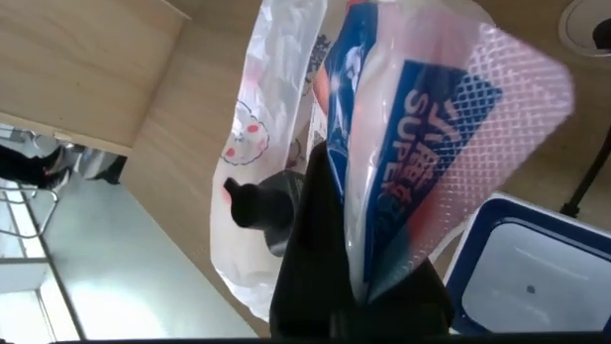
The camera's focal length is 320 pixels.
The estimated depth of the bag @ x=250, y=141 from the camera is 356mm.
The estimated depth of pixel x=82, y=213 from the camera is 2297mm.
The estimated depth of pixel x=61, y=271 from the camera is 2253mm.
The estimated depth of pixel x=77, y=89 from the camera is 528mm.
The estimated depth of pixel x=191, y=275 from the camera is 1545mm.
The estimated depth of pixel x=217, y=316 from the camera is 1394mm.
